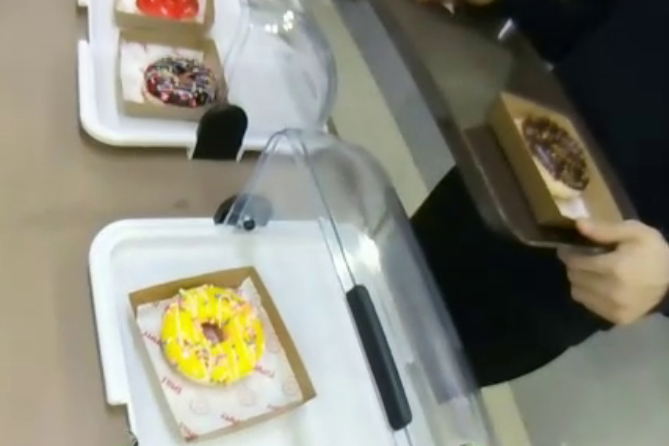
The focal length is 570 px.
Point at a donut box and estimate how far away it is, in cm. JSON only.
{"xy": [204, 412], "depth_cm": 47.9}
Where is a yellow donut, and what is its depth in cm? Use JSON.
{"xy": [212, 329], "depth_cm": 50.9}
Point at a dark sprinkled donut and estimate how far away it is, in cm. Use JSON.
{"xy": [184, 83], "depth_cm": 62.7}
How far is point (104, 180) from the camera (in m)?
0.571
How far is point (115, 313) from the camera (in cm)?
47.7
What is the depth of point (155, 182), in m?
0.594
